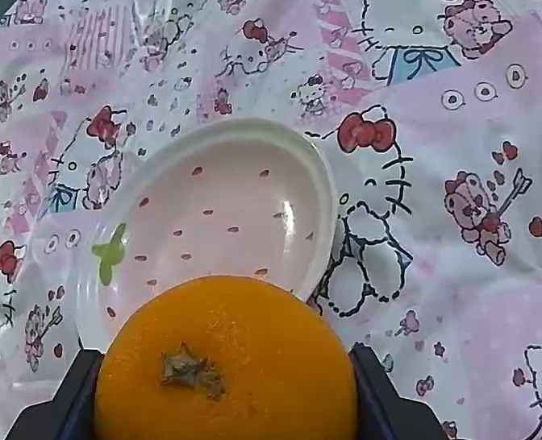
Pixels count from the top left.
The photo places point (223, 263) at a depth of 32.7 centimetres.
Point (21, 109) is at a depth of 53.8 centimetres.
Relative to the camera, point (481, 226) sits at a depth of 25.1 centimetres.
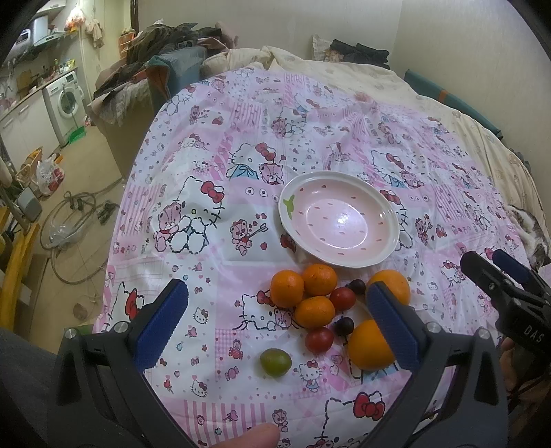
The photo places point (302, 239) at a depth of 28.8 centimetres.
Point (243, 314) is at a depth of 21.9 centimetres.
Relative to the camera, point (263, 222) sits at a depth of 29.4 centimetres.
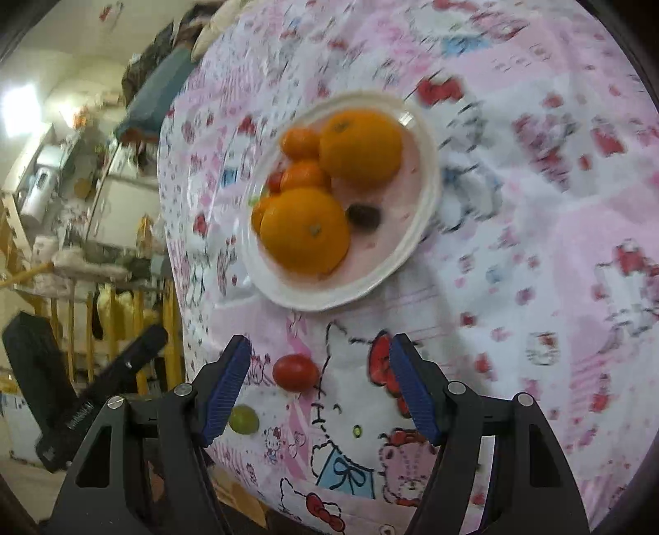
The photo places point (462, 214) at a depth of 13.3 centimetres.
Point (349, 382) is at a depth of 17.2 centimetres.
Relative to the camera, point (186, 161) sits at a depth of 41.8 centimetres.
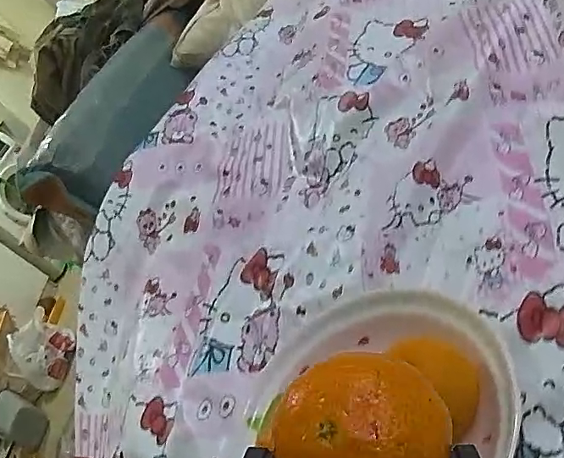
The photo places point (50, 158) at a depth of 60.2 centimetres.
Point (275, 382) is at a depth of 36.2 centimetres.
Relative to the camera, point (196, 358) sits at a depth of 43.6 centimetres.
